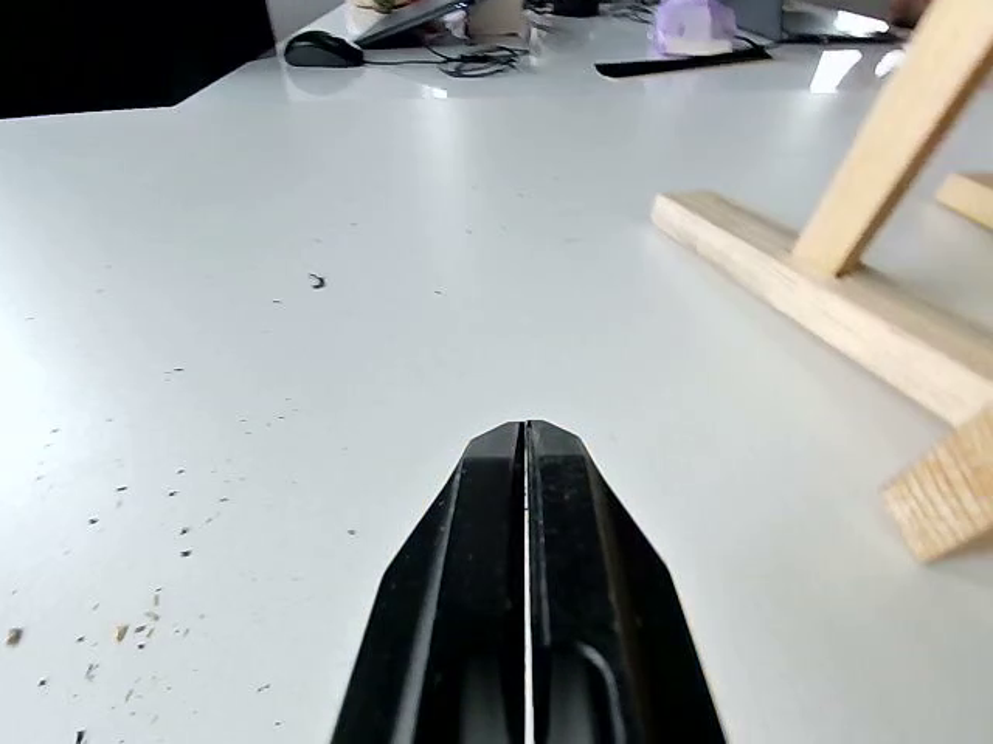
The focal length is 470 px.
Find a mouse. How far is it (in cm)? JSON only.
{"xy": [321, 48], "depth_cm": 61.1}
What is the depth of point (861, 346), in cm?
19.8
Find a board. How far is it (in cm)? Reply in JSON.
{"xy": [807, 279], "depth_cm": 21.6}
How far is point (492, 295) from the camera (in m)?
0.240
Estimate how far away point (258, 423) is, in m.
0.178
